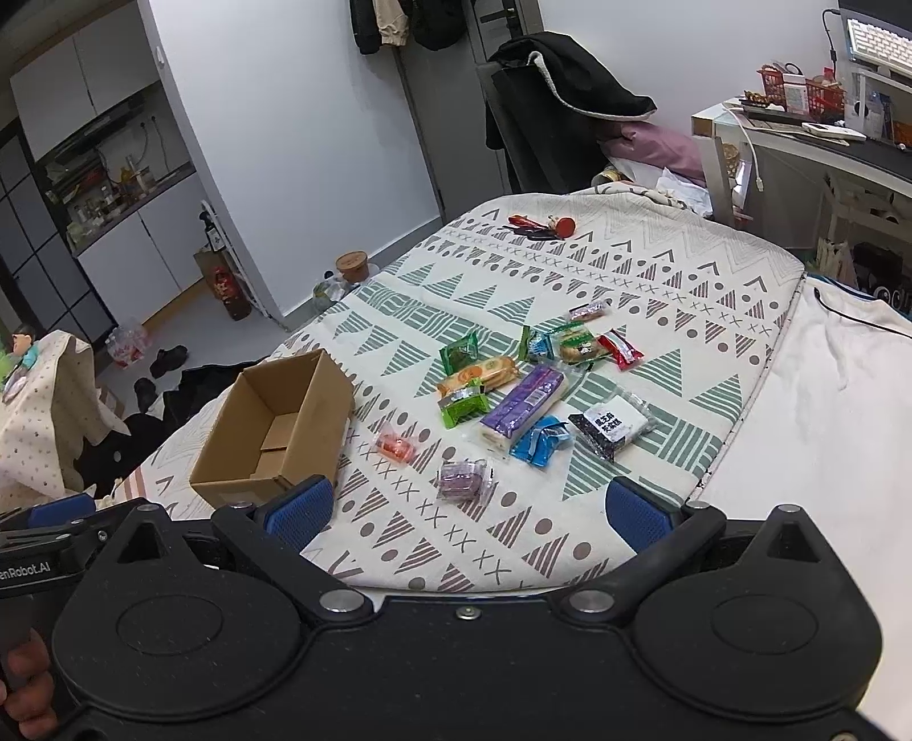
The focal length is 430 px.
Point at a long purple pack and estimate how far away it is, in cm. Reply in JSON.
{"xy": [525, 405], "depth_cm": 46.3}
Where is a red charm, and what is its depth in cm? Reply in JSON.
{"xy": [539, 226], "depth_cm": 81.1}
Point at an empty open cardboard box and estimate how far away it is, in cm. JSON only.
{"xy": [274, 434], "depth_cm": 57.6}
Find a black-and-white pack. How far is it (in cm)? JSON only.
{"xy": [613, 425], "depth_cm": 41.8}
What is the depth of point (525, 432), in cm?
45.5
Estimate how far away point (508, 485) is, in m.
0.417
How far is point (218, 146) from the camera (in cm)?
117.4
